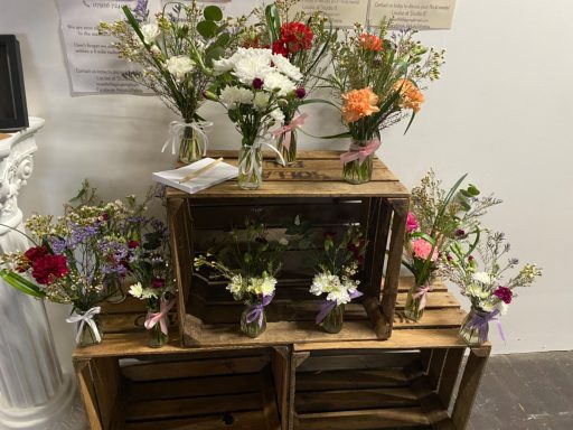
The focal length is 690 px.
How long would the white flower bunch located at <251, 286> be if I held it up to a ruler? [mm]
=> Around 98mm
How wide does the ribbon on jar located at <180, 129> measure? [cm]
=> Around 9.5cm
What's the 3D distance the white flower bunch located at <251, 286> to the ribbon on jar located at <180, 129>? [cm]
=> Around 35.6cm
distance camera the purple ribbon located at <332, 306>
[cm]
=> Around 143.0cm
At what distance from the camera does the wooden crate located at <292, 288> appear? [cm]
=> Around 159.8cm
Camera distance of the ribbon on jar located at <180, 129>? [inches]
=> Around 56.4in
